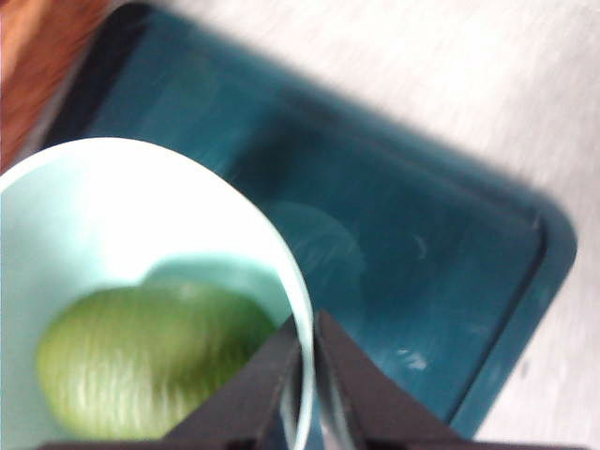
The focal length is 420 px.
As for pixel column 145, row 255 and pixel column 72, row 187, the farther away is pixel column 145, row 255.
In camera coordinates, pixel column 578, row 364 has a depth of one hundred ninety-two millimetres.
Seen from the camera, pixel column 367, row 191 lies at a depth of two hundred eight millimetres.
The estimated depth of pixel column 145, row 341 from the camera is one hundred twenty-two millimetres.
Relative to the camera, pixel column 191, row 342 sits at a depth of one hundred twenty-three millimetres.
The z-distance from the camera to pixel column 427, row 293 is two hundred one millimetres.
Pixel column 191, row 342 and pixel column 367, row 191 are one hundred eighteen millimetres apart.
